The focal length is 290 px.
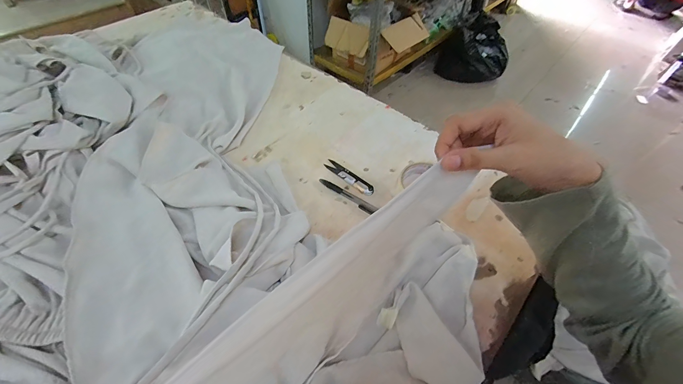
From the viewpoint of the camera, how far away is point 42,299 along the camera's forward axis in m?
0.356

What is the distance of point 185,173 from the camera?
0.477m

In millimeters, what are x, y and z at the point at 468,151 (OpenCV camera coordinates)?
(105, -34, 241)

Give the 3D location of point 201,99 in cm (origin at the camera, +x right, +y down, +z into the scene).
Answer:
(-28.7, -18.8, 59.9)

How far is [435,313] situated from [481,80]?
2.086 meters

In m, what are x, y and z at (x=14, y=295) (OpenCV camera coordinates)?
(-0.385, 0.121, 0.345)

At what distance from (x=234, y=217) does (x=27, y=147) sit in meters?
0.327

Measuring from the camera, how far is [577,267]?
0.300 m

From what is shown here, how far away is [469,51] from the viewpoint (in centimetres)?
194.3

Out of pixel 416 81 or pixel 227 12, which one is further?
pixel 416 81

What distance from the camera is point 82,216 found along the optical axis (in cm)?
41.5

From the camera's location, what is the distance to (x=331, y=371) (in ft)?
1.017

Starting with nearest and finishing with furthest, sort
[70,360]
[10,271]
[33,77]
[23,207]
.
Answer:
[70,360]
[10,271]
[23,207]
[33,77]

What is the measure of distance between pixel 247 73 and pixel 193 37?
19.1 centimetres

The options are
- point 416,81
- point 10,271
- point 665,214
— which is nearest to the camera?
point 10,271

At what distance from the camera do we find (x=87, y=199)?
1.421 feet

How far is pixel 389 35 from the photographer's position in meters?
1.813

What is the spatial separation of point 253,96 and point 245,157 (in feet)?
0.579

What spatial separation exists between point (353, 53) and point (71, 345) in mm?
1672

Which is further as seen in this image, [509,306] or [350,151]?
[350,151]

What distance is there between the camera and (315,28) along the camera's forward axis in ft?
5.607

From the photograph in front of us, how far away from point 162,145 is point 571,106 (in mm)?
2278

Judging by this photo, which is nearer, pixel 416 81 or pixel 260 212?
pixel 260 212
